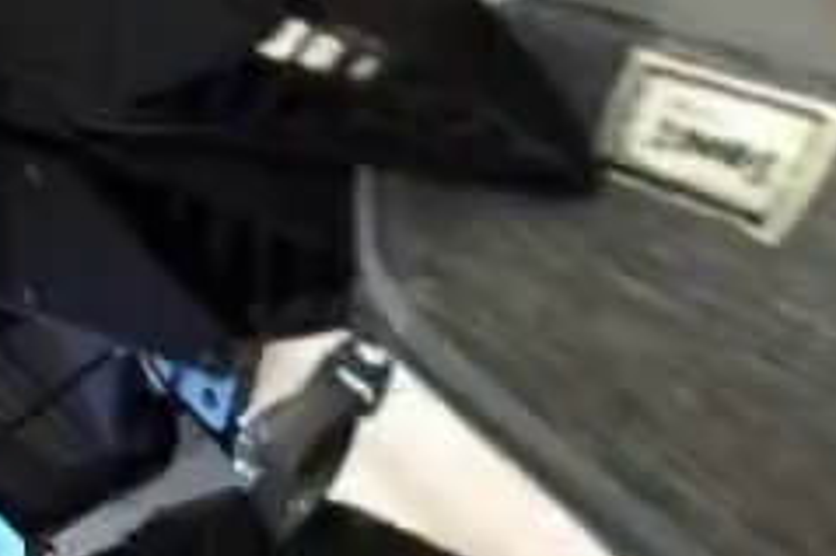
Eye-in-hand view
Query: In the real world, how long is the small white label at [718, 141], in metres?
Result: About 0.033 metres
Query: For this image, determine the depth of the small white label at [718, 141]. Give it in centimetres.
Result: About 18.8 centimetres
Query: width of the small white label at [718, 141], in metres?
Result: About 0.019 metres
